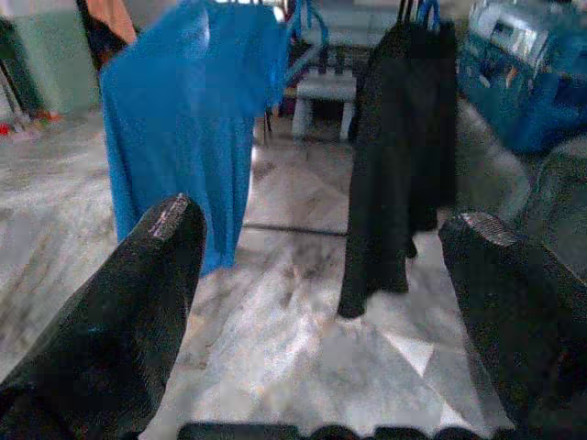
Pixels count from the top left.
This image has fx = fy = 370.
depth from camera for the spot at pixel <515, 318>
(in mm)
73 millimetres
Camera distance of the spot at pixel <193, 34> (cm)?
63.3 centimetres
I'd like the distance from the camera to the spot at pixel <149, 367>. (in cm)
6.7 centimetres
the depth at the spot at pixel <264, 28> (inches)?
27.7 inches
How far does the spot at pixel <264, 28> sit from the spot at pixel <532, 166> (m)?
0.657 metres
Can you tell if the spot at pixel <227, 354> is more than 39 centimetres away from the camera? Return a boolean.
true
